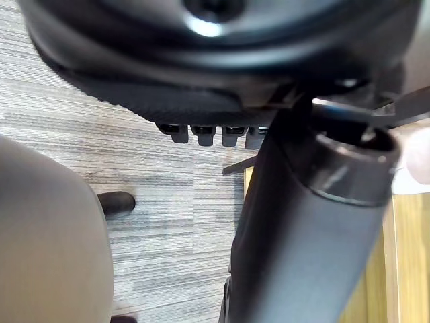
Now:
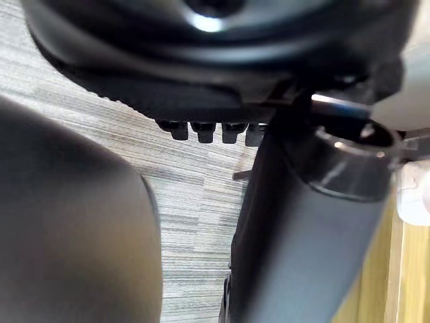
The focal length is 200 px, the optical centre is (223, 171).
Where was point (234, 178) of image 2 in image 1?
[224, 173]
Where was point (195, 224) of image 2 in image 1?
[191, 226]
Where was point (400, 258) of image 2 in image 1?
[393, 230]
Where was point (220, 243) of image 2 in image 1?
[219, 241]
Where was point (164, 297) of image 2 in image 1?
[171, 303]
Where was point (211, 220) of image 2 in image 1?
[207, 219]
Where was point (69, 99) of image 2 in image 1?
[40, 119]
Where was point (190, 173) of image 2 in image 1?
[178, 176]
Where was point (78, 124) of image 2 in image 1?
[54, 143]
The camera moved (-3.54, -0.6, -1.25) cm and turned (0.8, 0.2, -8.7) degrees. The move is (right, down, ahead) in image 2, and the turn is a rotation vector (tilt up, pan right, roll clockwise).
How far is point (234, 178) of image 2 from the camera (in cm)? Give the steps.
Match in image 1: (224, 173)
Lens distortion: small
Corrected for the turn = (224, 173) rotated by (-0.8, -0.2, 8.7) degrees = (223, 176)
Parallax in x = 223 - 234 = -11 px
Pixels from centre = 223 - 223 = 0 px
Depth = (focal length * move right - pixels from centre * move ahead) / parallax = (200 * (-3.54) - 0 * (-1.25)) / (-11) = (-708 - 0) / (-11) = -708 / (-11) = 64.4 cm
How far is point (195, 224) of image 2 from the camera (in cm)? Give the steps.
Match in image 1: (191, 226)
Lens distortion: small
Corrected for the turn = (191, 226) rotated by (-0.8, -0.2, 8.7) degrees = (182, 223)
Parallax in x = 182 - 195 = -13 px
Pixels from centre = 182 - 223 = -41 px
Depth = (focal length * move right - pixels from centre * move ahead) / parallax = (200 * (-3.54) - (-41) * (-1.25)) / (-13) = (-708 - 51.25) / (-13) = -759.25 / (-13) = 58.4 cm
